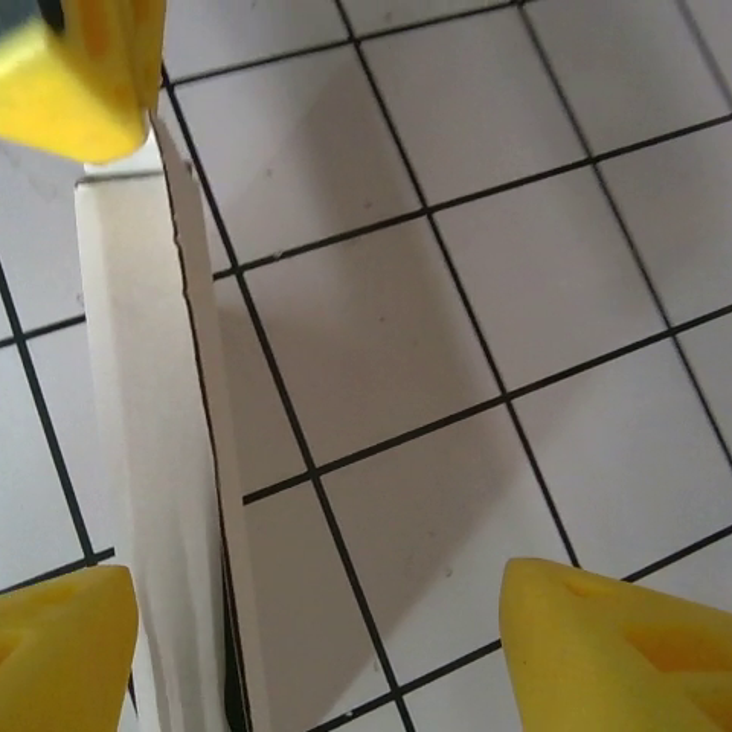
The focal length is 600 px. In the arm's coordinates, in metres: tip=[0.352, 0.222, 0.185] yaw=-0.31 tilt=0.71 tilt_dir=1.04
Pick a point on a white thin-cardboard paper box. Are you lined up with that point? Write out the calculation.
White thin-cardboard paper box: pixel (153, 319)
Where the gripper would land if it went straight down: (238, 542)
Offset right in the picture ≈ -0.028 m
Offset up in the picture ≈ 0.051 m
Picture right, in the arm's axes = (cos(yaw), sin(yaw)) = (cos(-0.31), sin(-0.31)) = (0.952, -0.305)
Picture up, in the arm's axes = (-sin(yaw), cos(yaw)) = (0.305, 0.952)
Move = offset right * picture right + offset up * picture up = -0.028 * (0.952, -0.305) + 0.051 * (0.305, 0.952) = (-0.011, 0.057) m
New position = tip + move = (0.352, 0.222) + (-0.011, 0.057) = (0.341, 0.279) m
Distance to move = sqrt((-0.011)^2 + 0.057^2) = 0.058 m
Lined up (within 0.02 m)? 0.058 >= 0.02, so no
